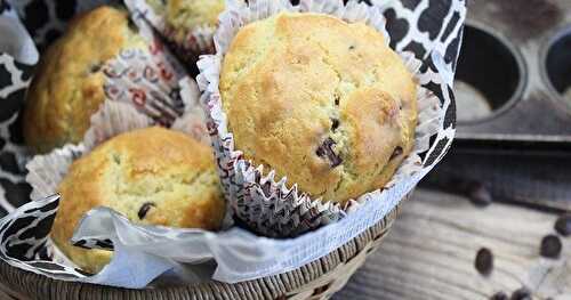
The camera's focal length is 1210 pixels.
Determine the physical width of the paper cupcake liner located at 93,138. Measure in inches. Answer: about 2.6 inches
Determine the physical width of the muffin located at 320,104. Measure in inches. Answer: about 2.9 inches
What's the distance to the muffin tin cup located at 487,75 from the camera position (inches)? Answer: about 24.0 inches
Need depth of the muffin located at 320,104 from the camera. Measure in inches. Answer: about 16.8 inches
